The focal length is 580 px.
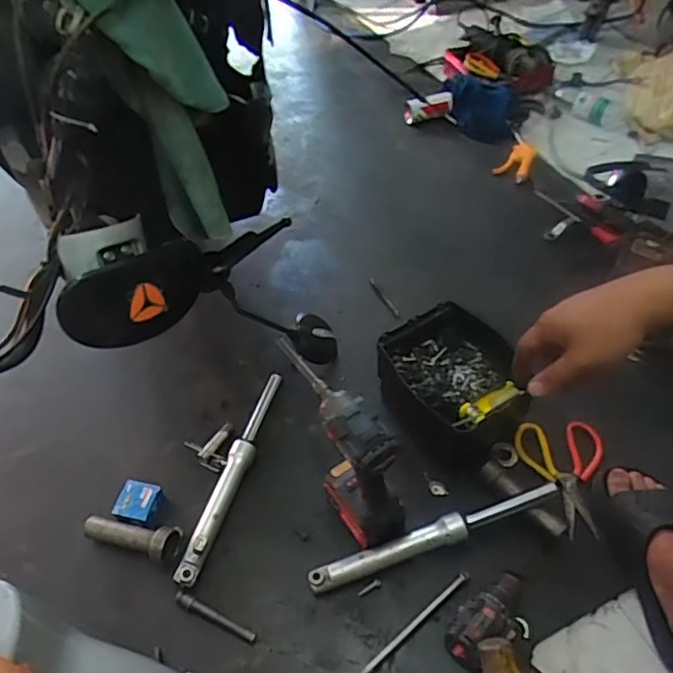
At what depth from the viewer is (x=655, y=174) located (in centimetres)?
132.9

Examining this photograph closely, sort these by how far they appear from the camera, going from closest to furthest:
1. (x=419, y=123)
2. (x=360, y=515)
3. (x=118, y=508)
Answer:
(x=360, y=515)
(x=118, y=508)
(x=419, y=123)

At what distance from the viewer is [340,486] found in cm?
86.3

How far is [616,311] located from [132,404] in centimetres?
80.8

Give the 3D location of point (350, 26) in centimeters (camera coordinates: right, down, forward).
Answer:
(5.2, -113.4, 215.2)

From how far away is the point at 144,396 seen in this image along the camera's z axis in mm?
1039

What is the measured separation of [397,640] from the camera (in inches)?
31.68

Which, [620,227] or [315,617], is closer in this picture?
[315,617]

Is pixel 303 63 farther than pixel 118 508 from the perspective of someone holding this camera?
Yes

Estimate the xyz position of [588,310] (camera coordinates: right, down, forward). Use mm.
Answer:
(230, -23, 538)

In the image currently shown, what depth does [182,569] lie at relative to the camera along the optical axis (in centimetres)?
85.5

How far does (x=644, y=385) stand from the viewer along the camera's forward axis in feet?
3.36

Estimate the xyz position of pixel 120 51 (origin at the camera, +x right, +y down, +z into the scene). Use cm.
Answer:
(-23.3, -30.8, 63.1)

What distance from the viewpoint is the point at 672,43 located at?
2.20m

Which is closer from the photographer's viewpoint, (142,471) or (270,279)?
(142,471)

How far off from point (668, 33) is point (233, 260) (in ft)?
6.79

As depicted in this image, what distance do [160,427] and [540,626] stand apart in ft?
2.23

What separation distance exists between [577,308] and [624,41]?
244.2cm

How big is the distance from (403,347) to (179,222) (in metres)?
0.43

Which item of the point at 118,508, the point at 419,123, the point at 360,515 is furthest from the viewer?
the point at 419,123

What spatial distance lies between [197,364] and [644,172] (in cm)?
108.2

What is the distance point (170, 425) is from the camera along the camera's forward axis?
40.62 inches

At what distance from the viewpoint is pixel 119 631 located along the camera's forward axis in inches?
33.10
